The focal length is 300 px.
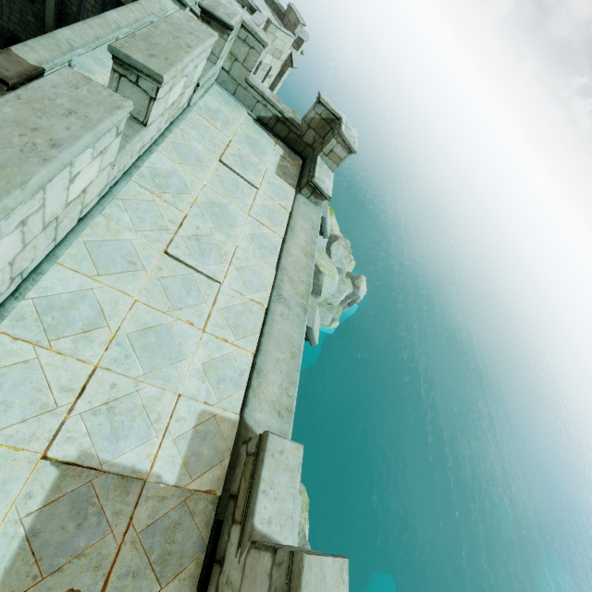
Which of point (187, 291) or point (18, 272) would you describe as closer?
point (18, 272)

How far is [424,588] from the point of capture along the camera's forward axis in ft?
128

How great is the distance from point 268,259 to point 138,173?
2.42 metres

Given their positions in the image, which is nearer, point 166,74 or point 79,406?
point 79,406

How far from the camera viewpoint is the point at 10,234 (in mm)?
2254

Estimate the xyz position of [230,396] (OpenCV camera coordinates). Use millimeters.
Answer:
(-857, 1319, 3889)

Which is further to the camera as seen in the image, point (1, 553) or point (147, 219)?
point (147, 219)

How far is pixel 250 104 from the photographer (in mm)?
7090

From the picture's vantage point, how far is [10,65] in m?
8.52

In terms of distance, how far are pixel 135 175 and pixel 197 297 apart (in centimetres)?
207

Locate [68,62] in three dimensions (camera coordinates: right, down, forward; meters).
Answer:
(-7.91, -8.14, 10.31)

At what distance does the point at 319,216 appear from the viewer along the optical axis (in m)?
7.08

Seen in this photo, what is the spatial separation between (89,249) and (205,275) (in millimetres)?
1452

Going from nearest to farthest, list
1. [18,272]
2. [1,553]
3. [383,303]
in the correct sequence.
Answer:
[1,553] < [18,272] < [383,303]

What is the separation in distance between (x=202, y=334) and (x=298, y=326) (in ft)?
5.59

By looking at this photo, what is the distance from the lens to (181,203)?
4699mm

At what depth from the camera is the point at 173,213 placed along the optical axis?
455cm

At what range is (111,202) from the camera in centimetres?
399

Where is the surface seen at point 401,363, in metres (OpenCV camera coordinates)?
(19.19, 12.15, 53.62)

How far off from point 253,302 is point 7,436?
10.1 ft

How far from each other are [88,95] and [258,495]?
4246mm

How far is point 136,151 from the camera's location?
13.8 ft

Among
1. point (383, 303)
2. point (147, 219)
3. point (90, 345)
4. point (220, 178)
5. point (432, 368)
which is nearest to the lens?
point (90, 345)
